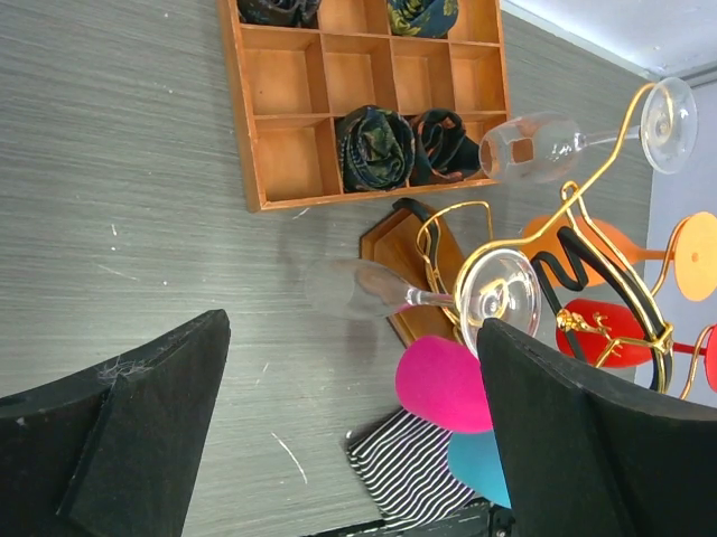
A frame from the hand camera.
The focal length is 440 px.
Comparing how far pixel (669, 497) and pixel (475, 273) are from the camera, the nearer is pixel (669, 497).
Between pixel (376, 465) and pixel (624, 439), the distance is 51.5cm.
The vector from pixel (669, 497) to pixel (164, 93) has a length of 47.6cm.
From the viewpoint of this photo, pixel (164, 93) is 42.3cm away.
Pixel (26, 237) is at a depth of 37.7cm.
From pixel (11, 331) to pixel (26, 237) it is 8.2cm.
